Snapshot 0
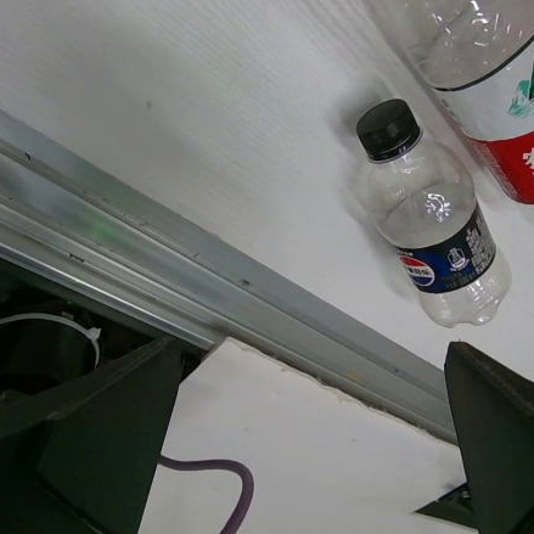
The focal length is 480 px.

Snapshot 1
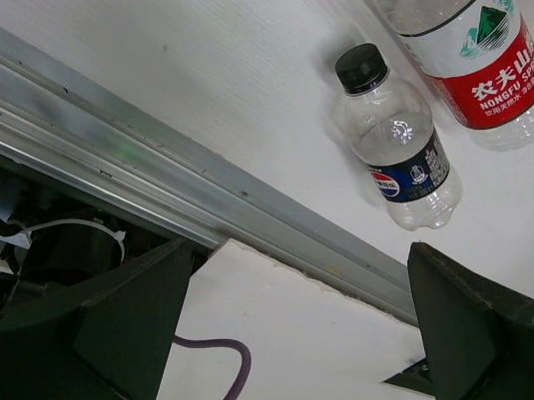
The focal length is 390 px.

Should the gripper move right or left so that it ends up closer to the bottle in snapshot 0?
right
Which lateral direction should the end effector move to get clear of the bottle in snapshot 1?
left
